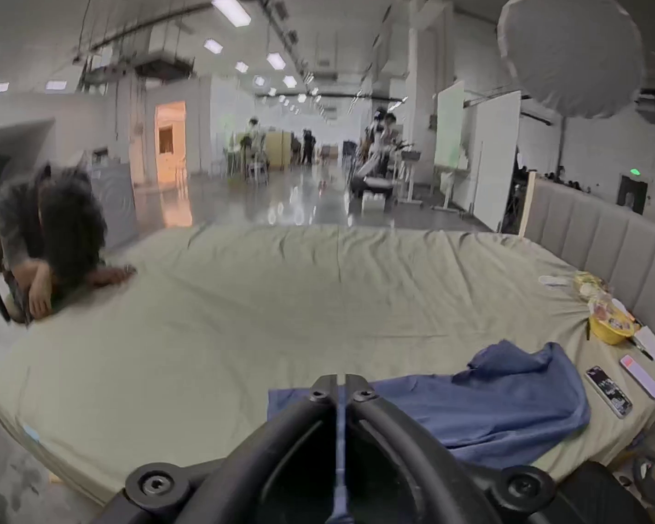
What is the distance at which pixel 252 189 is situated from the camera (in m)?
4.925

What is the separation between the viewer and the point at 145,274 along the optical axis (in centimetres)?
72.6

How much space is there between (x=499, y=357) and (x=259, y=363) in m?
0.446

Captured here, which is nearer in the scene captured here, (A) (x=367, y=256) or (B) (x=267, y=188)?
(A) (x=367, y=256)

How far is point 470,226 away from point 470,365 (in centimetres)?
322.3

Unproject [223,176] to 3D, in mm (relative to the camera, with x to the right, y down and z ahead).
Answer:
(-2753, -2232, 6326)

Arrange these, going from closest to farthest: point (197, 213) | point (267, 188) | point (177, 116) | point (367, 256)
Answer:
1. point (367, 256)
2. point (197, 213)
3. point (267, 188)
4. point (177, 116)

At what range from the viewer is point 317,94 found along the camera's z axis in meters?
6.466

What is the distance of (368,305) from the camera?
2.065 feet

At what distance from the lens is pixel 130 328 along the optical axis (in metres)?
0.487

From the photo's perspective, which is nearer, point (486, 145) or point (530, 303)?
point (530, 303)

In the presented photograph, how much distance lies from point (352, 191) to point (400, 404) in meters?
4.011

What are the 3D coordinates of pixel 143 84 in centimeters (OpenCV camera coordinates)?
(-519.8, -491.8, 504.8)

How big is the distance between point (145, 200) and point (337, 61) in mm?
6155

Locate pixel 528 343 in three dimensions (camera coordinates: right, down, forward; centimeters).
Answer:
(47.1, 19.3, 47.7)

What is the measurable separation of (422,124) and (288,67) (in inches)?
160.01

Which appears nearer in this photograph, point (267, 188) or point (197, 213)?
point (197, 213)

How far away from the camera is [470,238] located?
3.707 ft

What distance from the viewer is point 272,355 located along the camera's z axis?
464 millimetres

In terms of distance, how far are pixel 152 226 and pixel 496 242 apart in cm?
354.3

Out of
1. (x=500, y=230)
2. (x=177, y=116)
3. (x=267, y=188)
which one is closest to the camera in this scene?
(x=500, y=230)

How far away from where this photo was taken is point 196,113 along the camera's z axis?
5.702 meters

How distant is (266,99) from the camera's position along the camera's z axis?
6.377 meters
